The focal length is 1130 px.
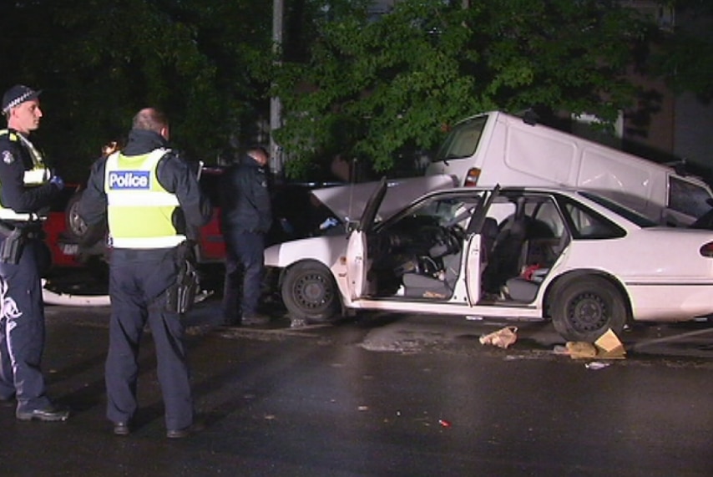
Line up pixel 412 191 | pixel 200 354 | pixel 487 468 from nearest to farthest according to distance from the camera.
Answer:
pixel 487 468
pixel 200 354
pixel 412 191

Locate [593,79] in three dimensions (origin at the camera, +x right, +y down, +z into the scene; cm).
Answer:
(346, -232, 1655)

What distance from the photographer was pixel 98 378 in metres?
8.55

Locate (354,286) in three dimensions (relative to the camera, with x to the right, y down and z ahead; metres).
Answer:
(-0.02, 0.45, 10.55)

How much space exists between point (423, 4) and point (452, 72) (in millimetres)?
1180

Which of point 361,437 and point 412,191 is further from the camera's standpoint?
point 412,191

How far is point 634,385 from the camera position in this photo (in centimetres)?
863

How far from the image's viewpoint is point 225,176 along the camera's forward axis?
36.4 ft

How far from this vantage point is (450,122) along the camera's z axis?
15602mm

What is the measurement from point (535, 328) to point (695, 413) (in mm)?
3626

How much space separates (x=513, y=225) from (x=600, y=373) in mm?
2643

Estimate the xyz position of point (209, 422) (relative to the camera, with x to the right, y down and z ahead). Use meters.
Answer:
(-0.94, 1.18, 7.28)

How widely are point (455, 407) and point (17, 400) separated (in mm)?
2949

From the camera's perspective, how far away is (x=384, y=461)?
647cm

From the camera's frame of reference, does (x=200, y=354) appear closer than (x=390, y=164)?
Yes

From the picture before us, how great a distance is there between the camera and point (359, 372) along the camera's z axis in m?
8.95

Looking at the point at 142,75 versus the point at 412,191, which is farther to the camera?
the point at 142,75

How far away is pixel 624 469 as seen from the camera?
6406 mm

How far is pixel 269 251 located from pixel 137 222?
4.78m

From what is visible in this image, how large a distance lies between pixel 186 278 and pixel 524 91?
10787 mm

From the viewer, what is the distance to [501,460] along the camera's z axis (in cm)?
654

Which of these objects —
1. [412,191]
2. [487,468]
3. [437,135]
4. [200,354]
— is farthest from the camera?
[437,135]

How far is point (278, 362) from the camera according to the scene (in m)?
9.34
